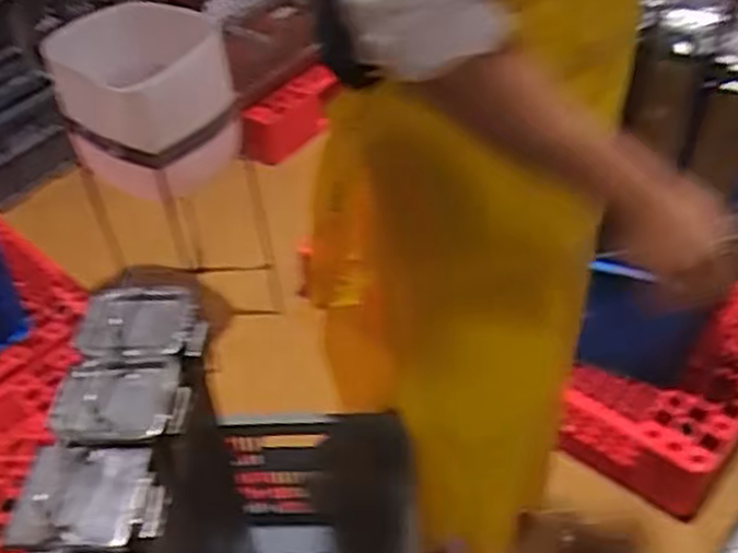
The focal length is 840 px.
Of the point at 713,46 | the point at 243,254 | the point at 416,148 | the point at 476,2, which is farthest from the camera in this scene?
the point at 243,254

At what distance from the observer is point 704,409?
4.911 feet

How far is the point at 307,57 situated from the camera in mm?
2247

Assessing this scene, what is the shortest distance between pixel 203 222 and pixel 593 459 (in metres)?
0.92

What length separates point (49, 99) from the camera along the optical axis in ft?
6.71

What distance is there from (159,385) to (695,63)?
3.106 feet

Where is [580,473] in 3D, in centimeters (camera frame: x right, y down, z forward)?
(39.3, 36.8, 157.2)

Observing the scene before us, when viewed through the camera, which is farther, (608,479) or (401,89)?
(608,479)

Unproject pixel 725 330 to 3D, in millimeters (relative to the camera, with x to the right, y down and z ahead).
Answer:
(671, 102, 1597)

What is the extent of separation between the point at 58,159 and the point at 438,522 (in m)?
1.42

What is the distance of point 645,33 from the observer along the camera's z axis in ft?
4.23

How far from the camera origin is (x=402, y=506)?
1.26 meters

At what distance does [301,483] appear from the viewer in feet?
4.29

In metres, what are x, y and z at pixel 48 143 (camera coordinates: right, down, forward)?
(-0.819, -0.340, 2.113)

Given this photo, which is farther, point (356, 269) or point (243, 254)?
point (243, 254)

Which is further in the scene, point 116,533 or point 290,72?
point 290,72

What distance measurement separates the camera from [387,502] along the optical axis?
127.7 centimetres

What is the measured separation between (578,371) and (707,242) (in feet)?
2.89

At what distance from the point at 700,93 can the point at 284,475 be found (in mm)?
902

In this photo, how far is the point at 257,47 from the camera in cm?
241.3

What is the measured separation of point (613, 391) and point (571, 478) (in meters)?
0.18

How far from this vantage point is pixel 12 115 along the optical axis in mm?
2055

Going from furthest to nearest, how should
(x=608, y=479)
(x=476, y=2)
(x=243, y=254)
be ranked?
(x=243, y=254) > (x=608, y=479) > (x=476, y=2)
